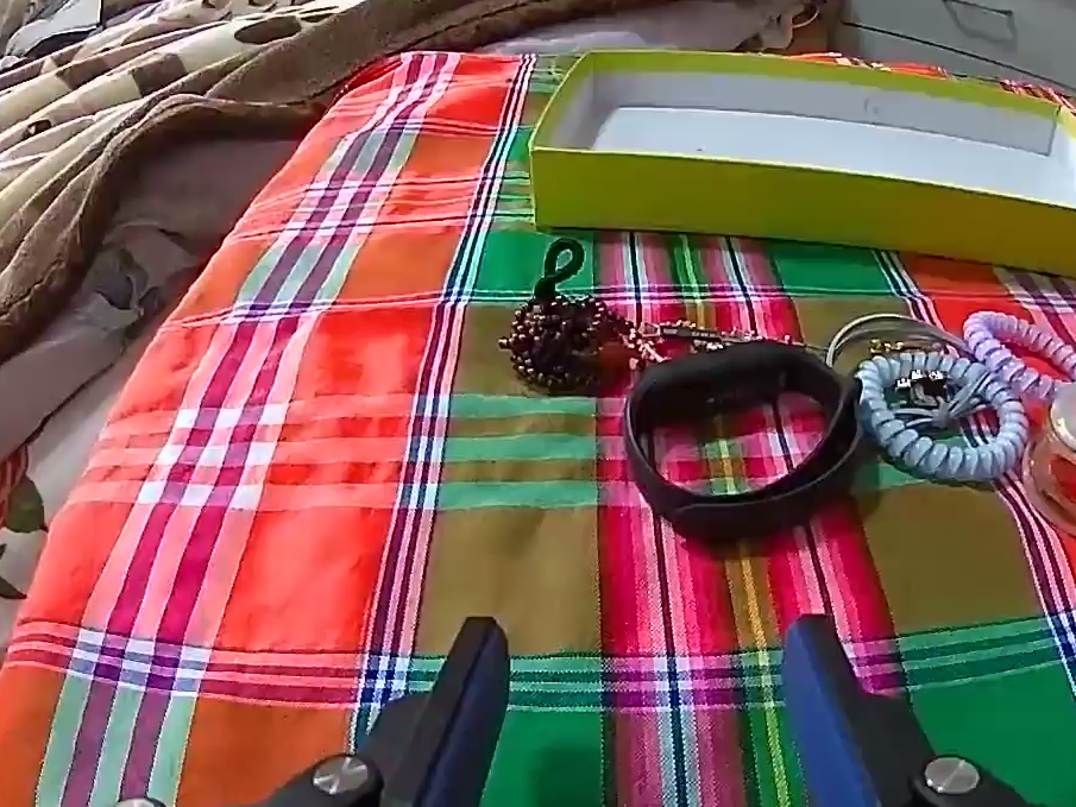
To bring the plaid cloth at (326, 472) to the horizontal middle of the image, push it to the right.
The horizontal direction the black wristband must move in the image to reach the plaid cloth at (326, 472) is left.
